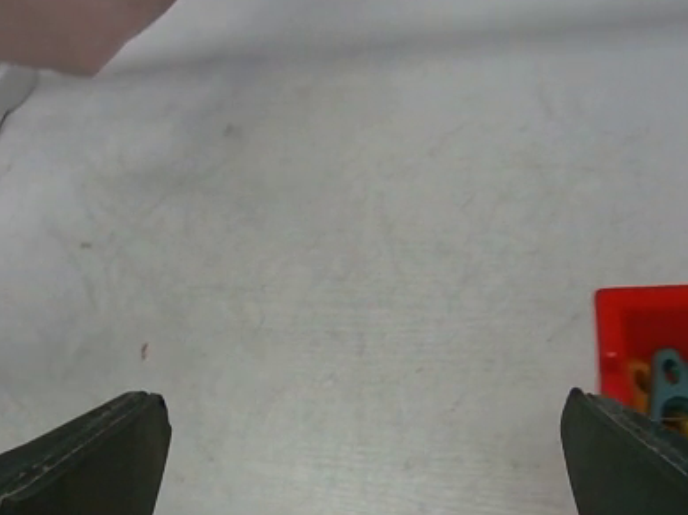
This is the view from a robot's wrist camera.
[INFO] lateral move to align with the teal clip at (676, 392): 0.133 m to the right
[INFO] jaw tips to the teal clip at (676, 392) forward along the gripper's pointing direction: 0.079 m
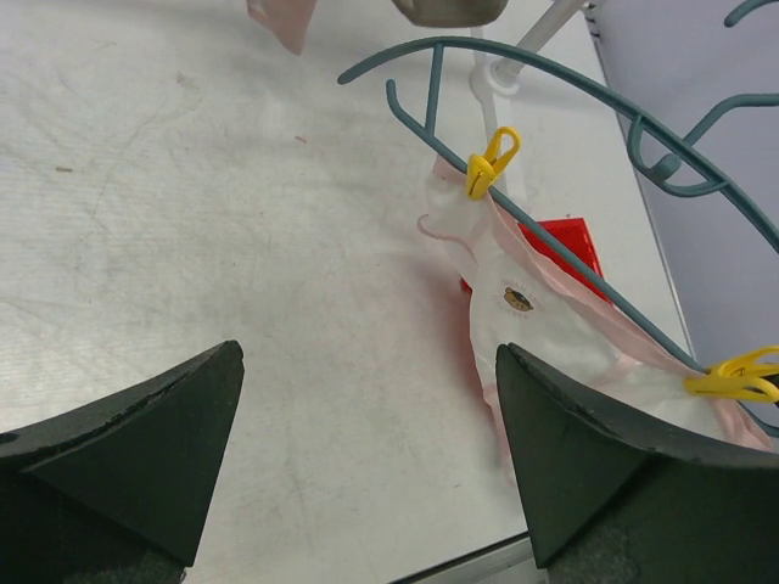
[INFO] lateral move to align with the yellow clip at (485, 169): 0.060 m to the right
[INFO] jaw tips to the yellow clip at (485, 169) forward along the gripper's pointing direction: 0.156 m
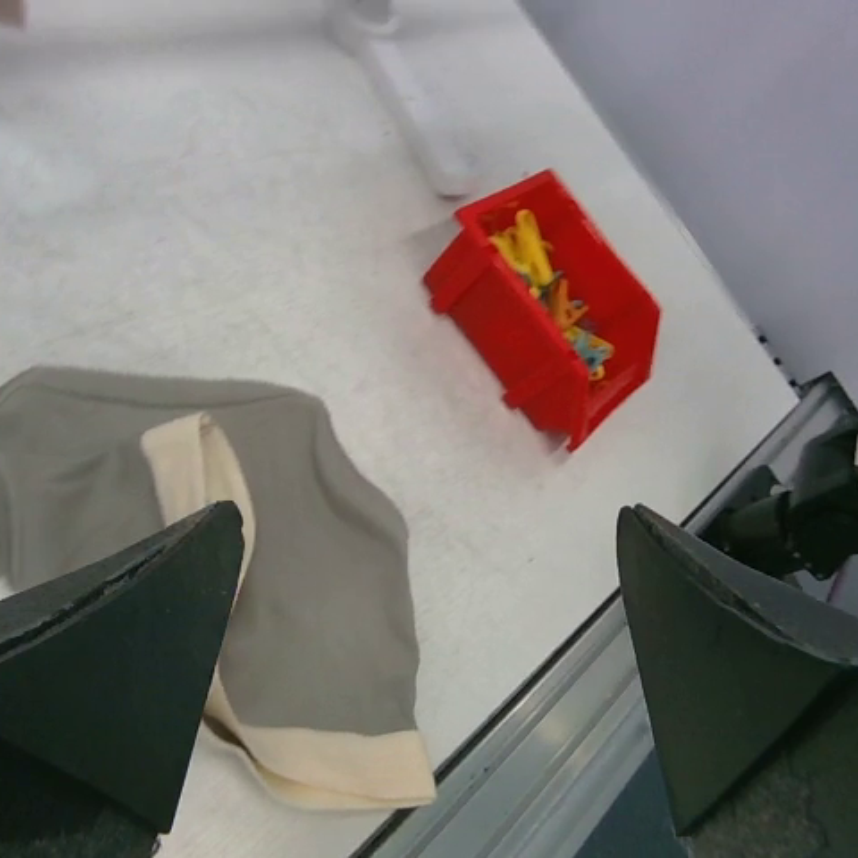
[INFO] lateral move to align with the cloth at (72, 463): 0.189 m to the left
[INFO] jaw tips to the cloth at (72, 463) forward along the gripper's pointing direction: 0.127 m
